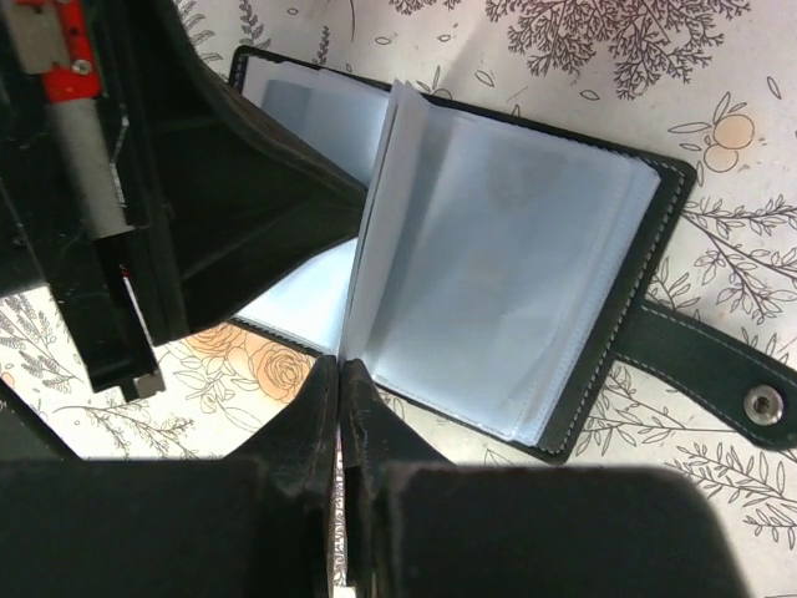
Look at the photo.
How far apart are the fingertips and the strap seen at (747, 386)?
11.5 centimetres
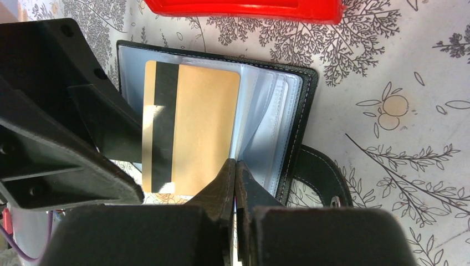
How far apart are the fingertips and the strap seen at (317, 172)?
4.8 centimetres
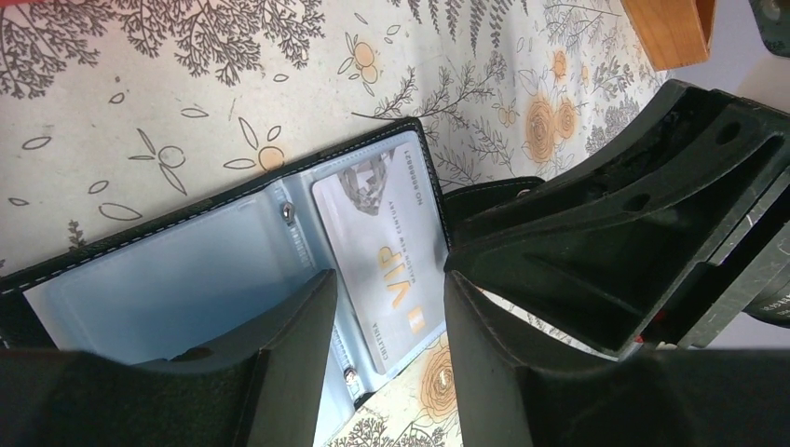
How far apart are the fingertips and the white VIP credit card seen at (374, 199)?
3.3 centimetres
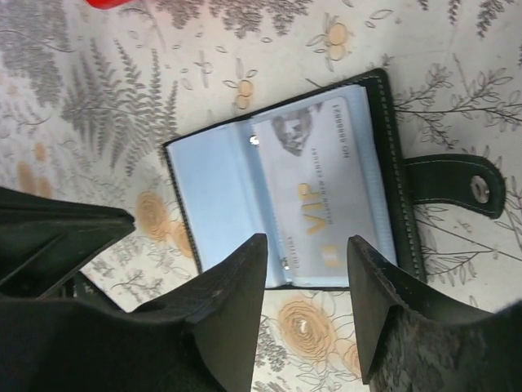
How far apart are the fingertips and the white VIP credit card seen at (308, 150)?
4.9 centimetres
